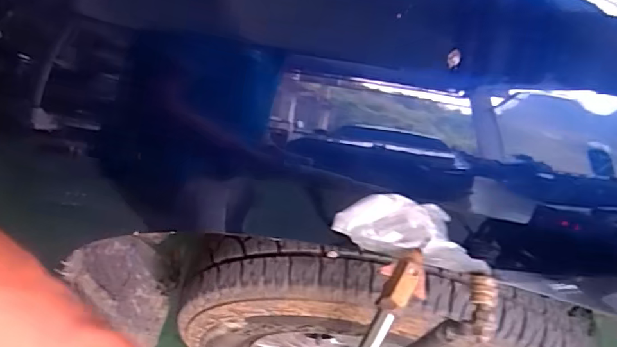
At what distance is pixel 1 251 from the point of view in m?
0.346

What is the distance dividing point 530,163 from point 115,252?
689mm

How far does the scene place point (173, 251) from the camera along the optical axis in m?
1.163

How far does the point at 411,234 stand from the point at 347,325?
0.287m

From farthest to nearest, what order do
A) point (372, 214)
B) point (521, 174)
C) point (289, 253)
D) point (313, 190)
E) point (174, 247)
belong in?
point (174, 247) → point (289, 253) → point (313, 190) → point (521, 174) → point (372, 214)

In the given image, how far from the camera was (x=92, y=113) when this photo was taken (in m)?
0.692

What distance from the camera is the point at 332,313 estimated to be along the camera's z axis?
2.230ft

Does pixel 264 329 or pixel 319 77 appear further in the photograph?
pixel 264 329

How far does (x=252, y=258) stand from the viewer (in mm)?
734

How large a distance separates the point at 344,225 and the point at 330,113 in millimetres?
194

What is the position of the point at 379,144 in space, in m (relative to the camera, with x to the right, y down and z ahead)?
(0.085, -0.035, 0.613)

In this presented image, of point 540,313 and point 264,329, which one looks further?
point 264,329

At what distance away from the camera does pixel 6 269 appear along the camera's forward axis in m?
0.341

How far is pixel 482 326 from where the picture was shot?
0.436m

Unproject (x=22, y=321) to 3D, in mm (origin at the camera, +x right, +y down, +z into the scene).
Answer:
(-185, 95, 332)

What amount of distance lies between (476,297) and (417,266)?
61 millimetres

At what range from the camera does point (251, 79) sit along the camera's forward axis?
0.543 metres

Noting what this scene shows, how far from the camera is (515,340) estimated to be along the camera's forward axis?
2.141 ft

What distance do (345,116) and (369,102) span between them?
0.125ft

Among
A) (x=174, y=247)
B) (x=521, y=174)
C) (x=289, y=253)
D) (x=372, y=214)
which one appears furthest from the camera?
(x=174, y=247)

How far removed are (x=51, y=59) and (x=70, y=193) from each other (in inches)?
11.32

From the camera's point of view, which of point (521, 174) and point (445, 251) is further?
point (521, 174)

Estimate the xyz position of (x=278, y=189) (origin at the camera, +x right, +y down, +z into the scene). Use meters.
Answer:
(-0.037, 0.020, 0.637)
